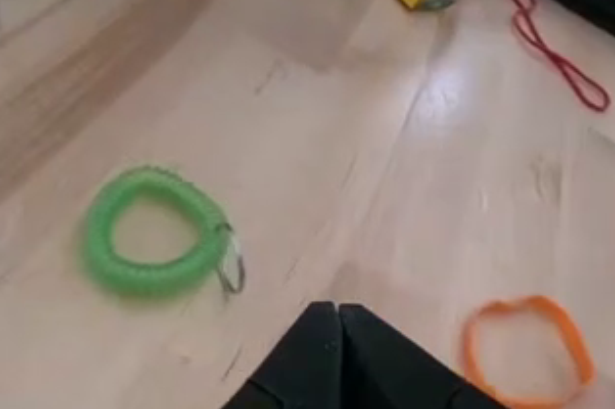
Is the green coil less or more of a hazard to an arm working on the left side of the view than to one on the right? more
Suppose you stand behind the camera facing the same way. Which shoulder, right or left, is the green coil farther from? right
